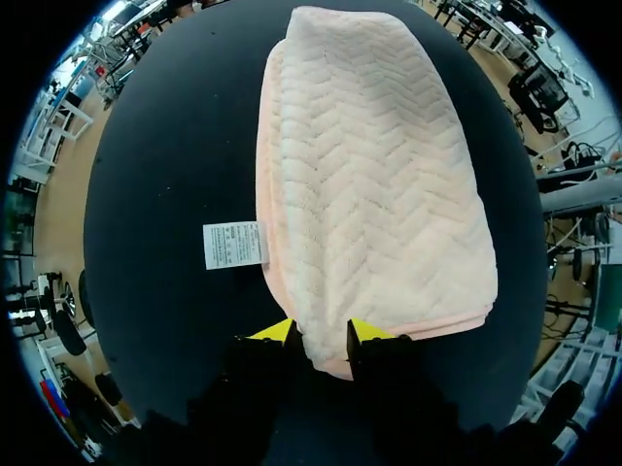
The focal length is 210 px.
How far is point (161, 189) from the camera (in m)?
0.141
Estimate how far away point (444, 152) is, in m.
0.138
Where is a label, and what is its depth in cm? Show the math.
Position in the image: (234, 246)
Endpoints: (233, 222), (237, 266)
Size in the image = √((237 − 233)² + (266 − 222)²) = 44 px
True size ≈ 2.9 cm
Distance = focal length × true size ÷ size in the image = 210 × 2.9 ÷ 44 = 13.8 cm
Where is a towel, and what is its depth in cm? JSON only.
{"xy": [374, 175], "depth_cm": 12.9}
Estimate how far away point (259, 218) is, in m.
0.144
